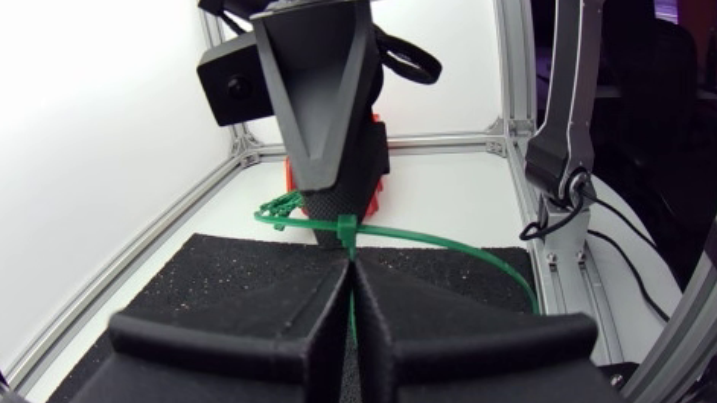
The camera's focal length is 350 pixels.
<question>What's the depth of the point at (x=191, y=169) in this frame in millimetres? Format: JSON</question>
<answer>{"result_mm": 775}</answer>
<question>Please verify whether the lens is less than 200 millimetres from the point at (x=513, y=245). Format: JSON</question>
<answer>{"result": false}</answer>
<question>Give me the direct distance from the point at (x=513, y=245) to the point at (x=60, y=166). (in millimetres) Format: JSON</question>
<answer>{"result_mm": 760}</answer>
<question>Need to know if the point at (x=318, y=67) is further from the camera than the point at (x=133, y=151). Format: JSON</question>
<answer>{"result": false}</answer>
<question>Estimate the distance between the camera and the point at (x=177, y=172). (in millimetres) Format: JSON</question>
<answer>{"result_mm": 731}</answer>
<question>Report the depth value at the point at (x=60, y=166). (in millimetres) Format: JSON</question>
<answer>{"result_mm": 438}</answer>
